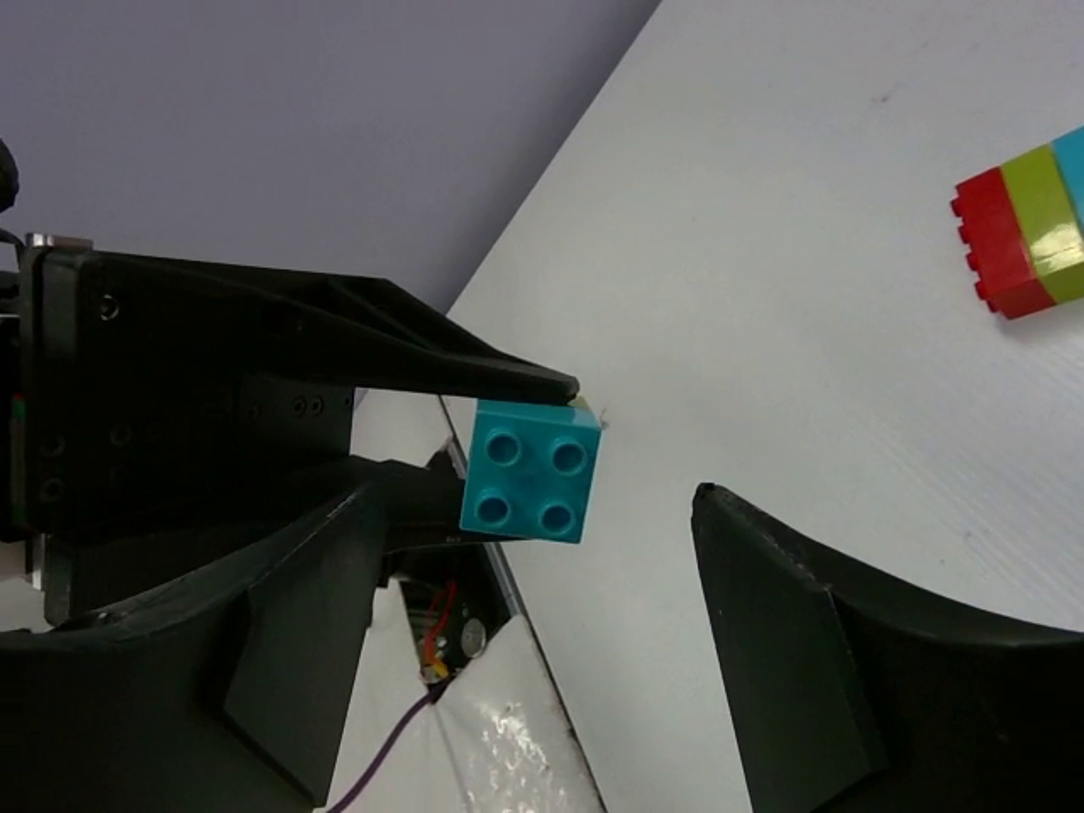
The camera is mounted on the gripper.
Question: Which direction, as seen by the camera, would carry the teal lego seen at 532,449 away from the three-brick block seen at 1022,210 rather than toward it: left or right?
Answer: left

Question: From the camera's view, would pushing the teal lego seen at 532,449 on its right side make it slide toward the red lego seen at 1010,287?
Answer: no

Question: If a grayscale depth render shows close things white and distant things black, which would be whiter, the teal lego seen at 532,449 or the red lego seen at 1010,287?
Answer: the teal lego

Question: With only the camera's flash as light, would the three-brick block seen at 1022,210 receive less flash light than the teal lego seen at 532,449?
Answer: yes

